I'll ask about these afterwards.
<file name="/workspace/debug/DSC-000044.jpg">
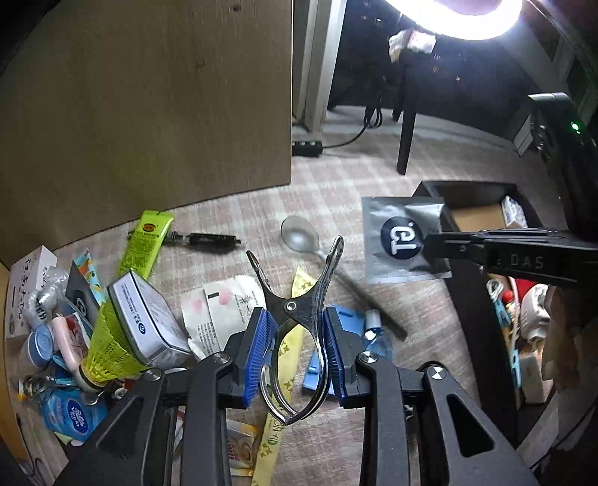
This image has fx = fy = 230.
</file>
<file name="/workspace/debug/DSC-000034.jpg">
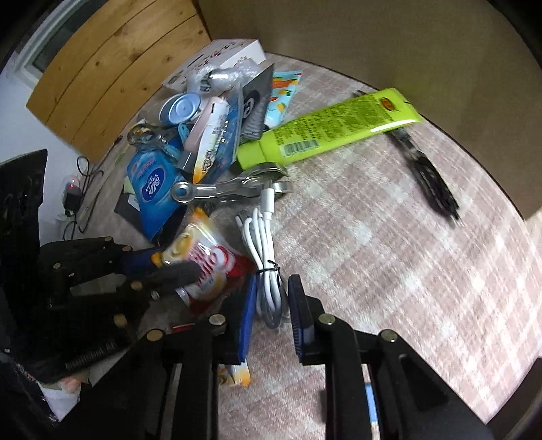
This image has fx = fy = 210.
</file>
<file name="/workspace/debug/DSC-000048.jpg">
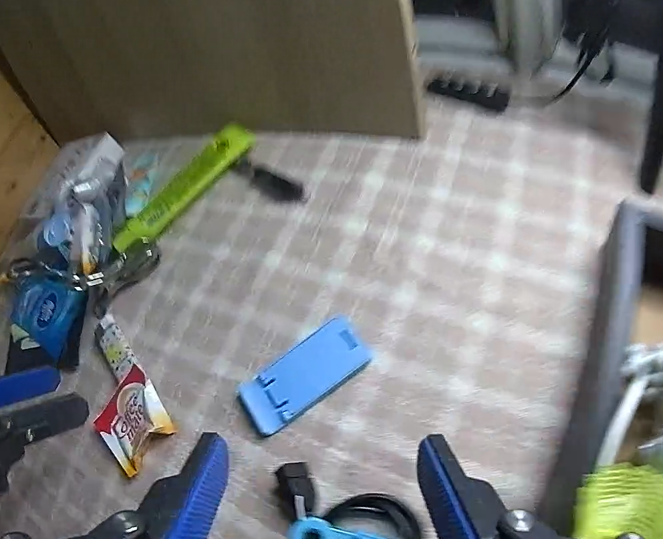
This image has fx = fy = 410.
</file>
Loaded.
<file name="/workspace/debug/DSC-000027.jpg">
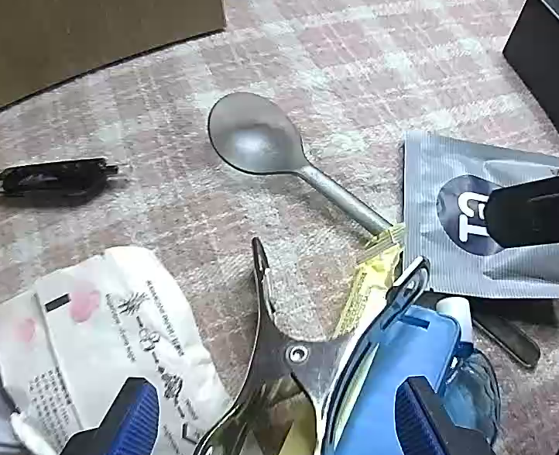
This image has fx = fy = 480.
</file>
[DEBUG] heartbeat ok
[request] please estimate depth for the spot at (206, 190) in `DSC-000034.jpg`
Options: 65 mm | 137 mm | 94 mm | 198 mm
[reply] 137 mm
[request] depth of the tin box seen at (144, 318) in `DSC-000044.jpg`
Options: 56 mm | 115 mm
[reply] 115 mm
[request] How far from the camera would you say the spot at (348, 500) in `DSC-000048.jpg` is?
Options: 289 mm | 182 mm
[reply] 182 mm
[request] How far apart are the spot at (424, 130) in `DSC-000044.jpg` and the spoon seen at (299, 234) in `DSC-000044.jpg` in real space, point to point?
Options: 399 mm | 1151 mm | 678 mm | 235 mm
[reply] 399 mm
